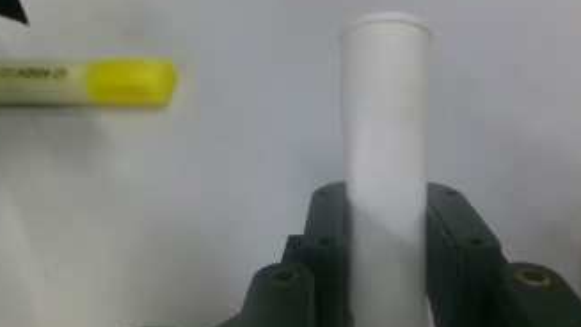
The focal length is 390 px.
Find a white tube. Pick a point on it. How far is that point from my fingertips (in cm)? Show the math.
Where the fingertips would meet: at (379, 213), depth ≈ 11.2 cm
White tube: at (384, 38), depth ≈ 8.4 cm
Forward = object depth - fingertip depth = 8.4 - 11.2 = -2.8 cm
Right of the fingertips ≈ -0.1 cm
Down from the fingertips ≈ -4.0 cm
Straight-line distance = sqrt(forward^2 + right^2 + down^2) = sqrt((-2.8)^2 + (-0.1)^2 + (-4.0)^2) = 4.9 cm
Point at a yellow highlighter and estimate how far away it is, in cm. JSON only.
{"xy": [128, 80], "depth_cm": 19.5}
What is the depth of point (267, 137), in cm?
18.8
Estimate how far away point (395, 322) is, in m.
0.082
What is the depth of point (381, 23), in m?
0.084
